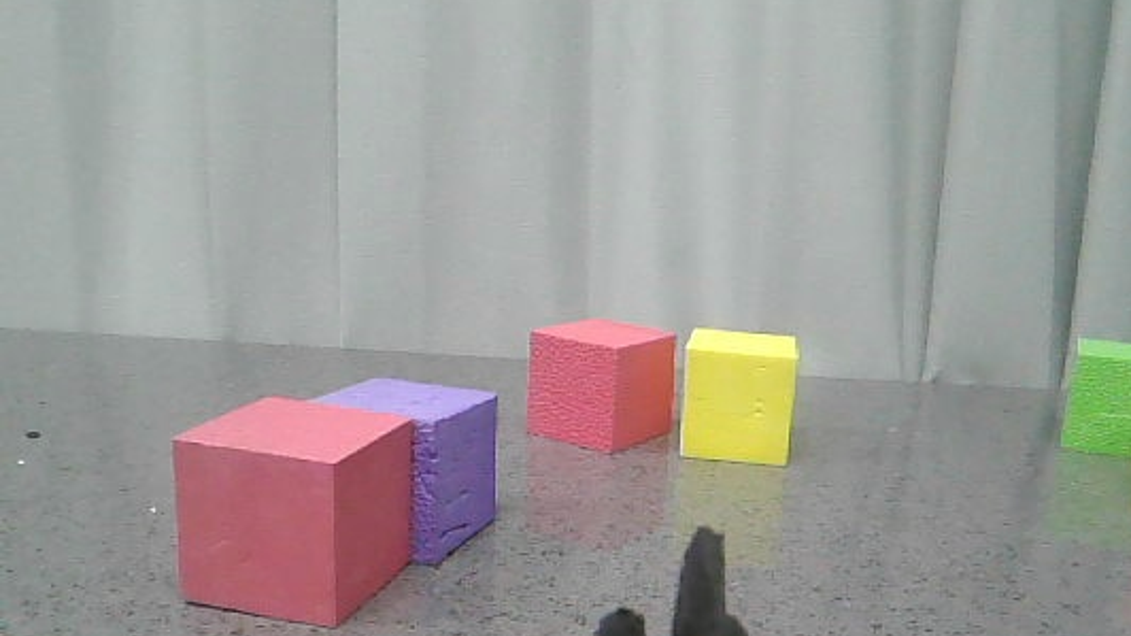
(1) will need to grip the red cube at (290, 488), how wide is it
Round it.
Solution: 0.08 meters
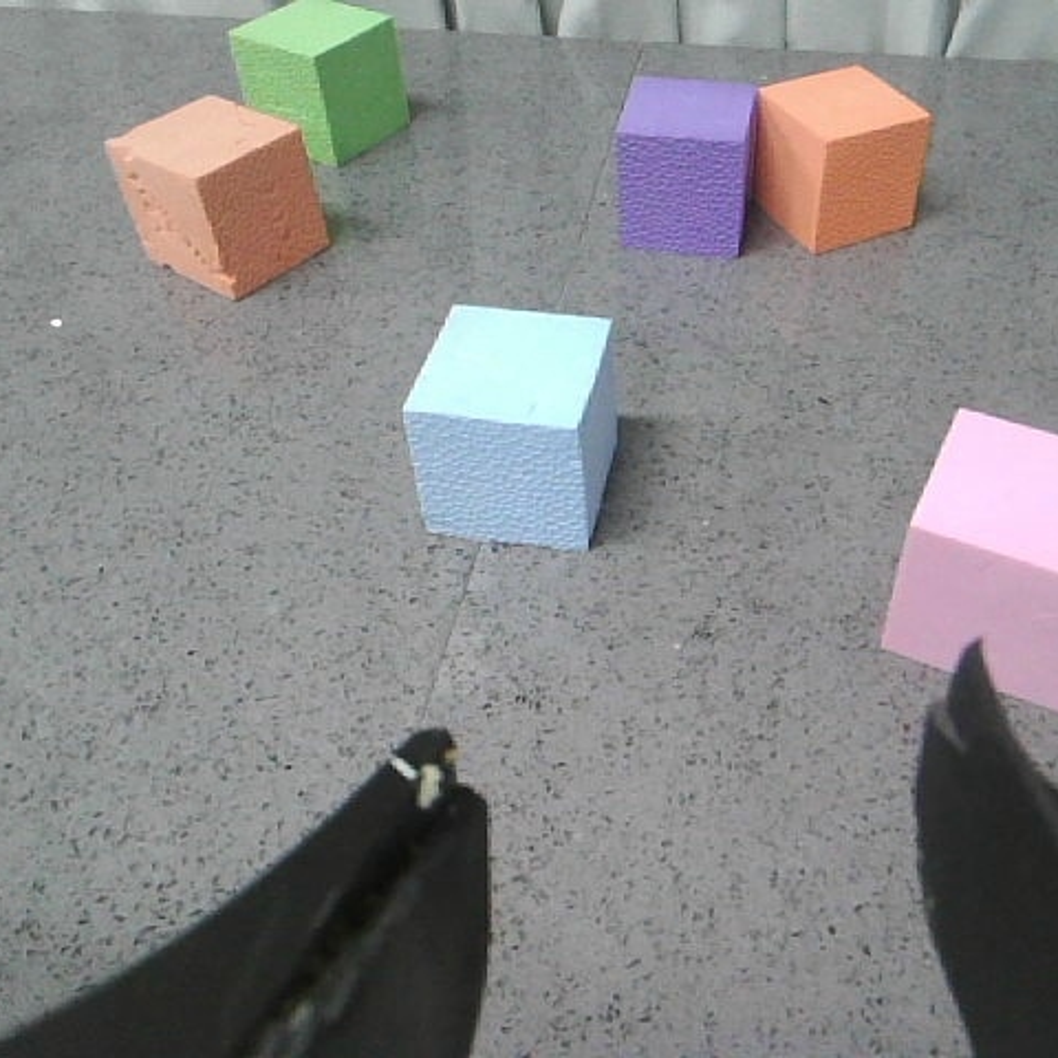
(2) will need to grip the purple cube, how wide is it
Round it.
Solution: 0.06 meters
